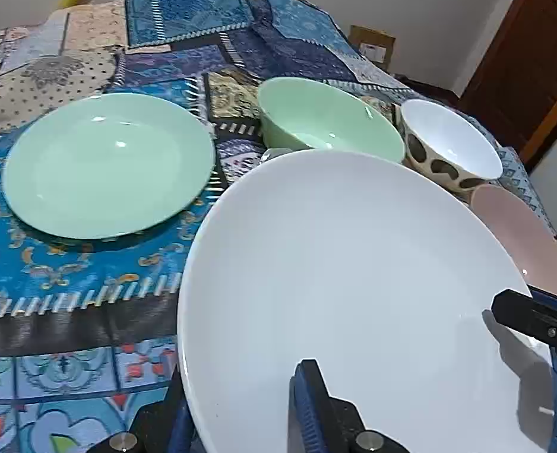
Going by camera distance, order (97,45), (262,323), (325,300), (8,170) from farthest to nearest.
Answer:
(97,45), (8,170), (325,300), (262,323)

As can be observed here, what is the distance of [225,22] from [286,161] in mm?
643

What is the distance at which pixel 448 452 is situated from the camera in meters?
0.118

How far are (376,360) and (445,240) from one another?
0.087 m

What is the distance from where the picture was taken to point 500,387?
144mm

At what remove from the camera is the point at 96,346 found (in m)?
0.191

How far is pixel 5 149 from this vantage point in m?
0.272

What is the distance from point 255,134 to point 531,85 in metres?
2.105

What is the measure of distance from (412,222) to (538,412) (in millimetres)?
124

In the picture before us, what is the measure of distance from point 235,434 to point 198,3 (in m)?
0.804

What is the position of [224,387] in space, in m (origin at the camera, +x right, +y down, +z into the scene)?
(-0.016, 0.048, 0.100)

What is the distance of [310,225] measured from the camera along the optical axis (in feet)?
0.523

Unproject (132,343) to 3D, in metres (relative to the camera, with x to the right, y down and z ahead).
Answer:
(-0.088, 0.069, 0.198)

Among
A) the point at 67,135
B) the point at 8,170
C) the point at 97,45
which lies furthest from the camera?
the point at 97,45

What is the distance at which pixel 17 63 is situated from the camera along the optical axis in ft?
1.620

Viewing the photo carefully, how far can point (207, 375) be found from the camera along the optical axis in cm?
9.9

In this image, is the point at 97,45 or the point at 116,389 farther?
the point at 97,45

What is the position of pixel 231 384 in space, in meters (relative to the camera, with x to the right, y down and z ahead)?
(-0.014, 0.048, 0.102)

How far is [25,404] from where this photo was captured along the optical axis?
6.03 inches

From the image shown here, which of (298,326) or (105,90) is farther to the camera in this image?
(105,90)

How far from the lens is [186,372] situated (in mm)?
94

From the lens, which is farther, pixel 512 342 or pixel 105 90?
pixel 105 90

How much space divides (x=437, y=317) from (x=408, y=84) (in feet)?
7.586
